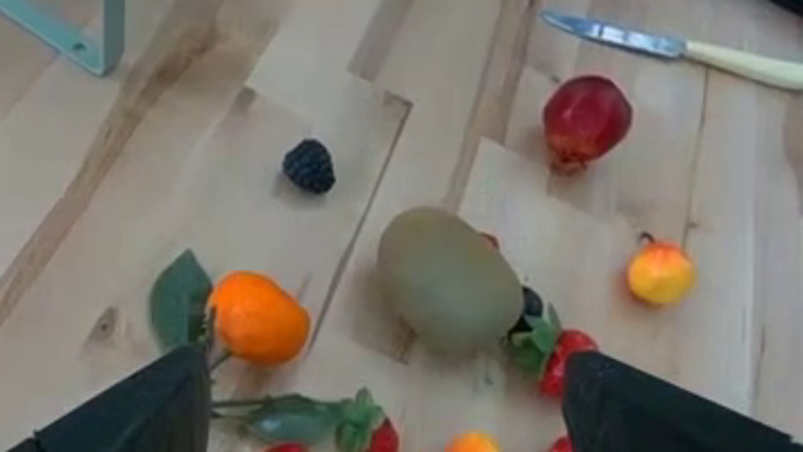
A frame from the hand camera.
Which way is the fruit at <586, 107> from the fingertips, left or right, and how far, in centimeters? Around 13.3 cm right.
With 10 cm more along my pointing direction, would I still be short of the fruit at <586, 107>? yes
